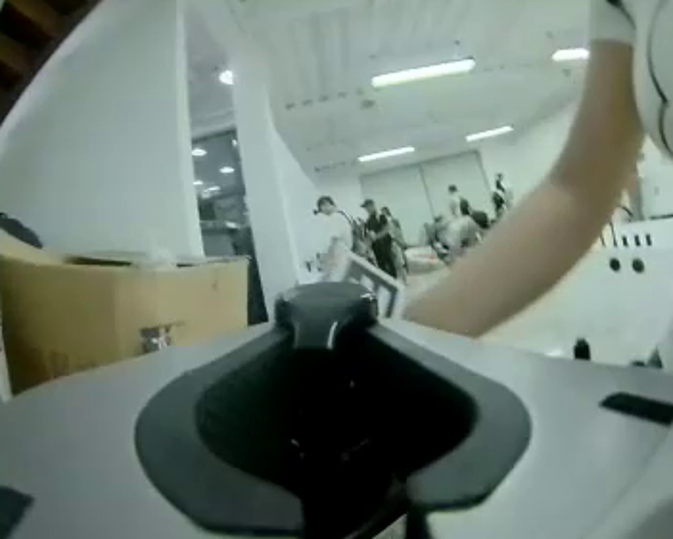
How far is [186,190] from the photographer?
1.076 metres

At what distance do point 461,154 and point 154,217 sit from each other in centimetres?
474.4

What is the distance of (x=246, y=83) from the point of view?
70.42 inches

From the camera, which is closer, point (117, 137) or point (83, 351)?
point (83, 351)

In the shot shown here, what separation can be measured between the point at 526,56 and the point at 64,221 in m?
4.892

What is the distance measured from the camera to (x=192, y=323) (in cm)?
64.7

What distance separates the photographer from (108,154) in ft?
3.346

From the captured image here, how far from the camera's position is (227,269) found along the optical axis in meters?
0.826

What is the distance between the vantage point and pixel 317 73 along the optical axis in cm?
258.4

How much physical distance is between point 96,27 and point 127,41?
325 millimetres

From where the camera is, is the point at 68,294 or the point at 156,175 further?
the point at 156,175

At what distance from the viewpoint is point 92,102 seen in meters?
0.989

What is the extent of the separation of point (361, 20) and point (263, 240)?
203.5 cm

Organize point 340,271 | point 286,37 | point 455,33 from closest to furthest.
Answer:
1. point 340,271
2. point 286,37
3. point 455,33

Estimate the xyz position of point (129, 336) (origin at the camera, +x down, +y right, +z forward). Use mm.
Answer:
(152, -393, 504)

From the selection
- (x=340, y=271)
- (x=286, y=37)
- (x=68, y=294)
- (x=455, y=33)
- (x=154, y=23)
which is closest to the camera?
(x=340, y=271)

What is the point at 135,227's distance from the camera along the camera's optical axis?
1056mm

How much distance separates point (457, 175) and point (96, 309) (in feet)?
16.247

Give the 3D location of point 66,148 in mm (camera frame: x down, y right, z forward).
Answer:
(-499, -1352, 1013)

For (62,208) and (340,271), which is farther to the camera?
(62,208)

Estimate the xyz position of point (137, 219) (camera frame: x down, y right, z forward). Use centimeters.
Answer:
(-16.5, -83.3, 105.3)

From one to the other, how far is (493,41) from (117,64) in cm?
361.4

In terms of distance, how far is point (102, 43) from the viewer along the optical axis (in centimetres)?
94.8
